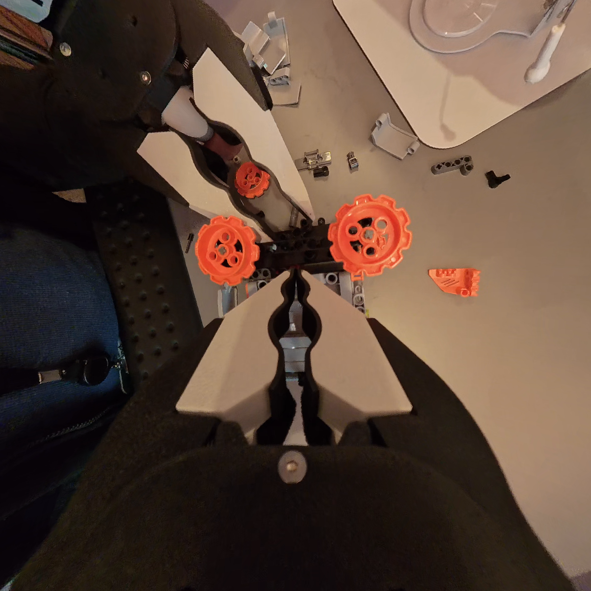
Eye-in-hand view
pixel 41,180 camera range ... 10 inches.
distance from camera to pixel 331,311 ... 4 inches.
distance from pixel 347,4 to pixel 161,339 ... 16 inches.
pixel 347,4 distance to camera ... 10 inches.
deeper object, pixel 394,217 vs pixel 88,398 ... Pixel 88,398.
